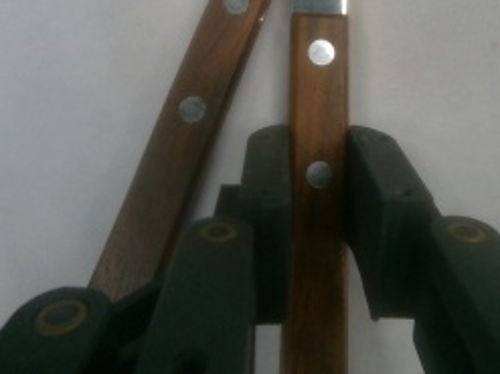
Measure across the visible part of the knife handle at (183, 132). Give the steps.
True size: about 1.3 cm
Edge pixels: (156, 121), (212, 144)
Apparent size = sqrt((212 - 156)^2 + (144 - 121)^2) = 61 px
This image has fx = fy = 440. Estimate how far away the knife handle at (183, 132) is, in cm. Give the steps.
Depth = focal length * true size / apparent size = 440 * 1.3 / 61 = 9.4 cm
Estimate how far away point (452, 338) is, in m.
0.060
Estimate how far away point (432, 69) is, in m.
0.114
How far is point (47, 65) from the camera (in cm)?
10.9
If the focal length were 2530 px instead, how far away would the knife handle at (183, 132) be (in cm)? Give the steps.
Depth = focal length * true size / apparent size = 2530 * 1.3 / 61 = 53.9 cm
